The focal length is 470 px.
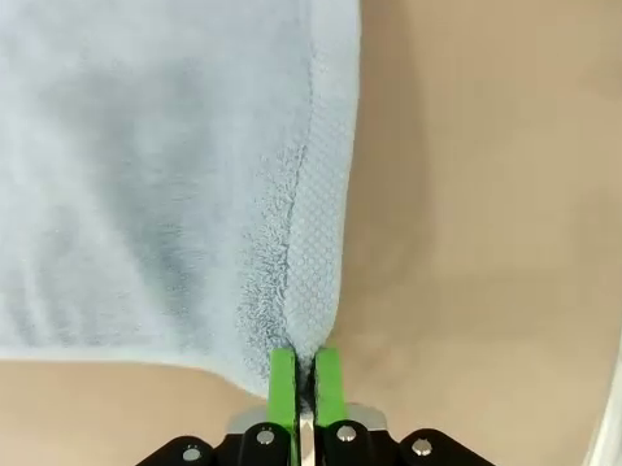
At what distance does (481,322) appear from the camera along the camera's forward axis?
20.6 centimetres

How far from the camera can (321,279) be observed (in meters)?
0.151

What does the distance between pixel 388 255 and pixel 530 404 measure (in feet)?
0.375

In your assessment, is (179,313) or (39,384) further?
(39,384)

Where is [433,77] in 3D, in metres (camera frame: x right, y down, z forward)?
(0.050, -0.065, 0.183)

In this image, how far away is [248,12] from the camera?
6.63 inches

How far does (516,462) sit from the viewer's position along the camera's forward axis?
0.223 metres

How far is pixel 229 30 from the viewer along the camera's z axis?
171 mm

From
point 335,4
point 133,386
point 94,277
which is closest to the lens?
point 335,4

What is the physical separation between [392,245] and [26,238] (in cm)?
16.4

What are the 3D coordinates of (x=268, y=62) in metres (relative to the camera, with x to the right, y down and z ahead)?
(-0.016, -0.064, 0.169)

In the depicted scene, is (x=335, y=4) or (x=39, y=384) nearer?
(x=335, y=4)

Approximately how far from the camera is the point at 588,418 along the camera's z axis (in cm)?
21.8

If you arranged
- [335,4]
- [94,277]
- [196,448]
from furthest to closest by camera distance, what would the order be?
1. [94,277]
2. [335,4]
3. [196,448]

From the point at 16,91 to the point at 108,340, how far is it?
121 millimetres

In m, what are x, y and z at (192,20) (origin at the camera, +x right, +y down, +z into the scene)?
(-0.047, -0.085, 0.171)

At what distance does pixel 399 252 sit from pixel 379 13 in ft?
0.331

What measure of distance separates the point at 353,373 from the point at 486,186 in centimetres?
10.3

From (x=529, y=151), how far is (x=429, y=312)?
8.5cm

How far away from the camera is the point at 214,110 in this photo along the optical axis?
17.8cm

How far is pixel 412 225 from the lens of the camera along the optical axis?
19.7 cm

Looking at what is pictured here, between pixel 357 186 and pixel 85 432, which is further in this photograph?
pixel 85 432

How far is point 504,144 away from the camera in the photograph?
189 mm
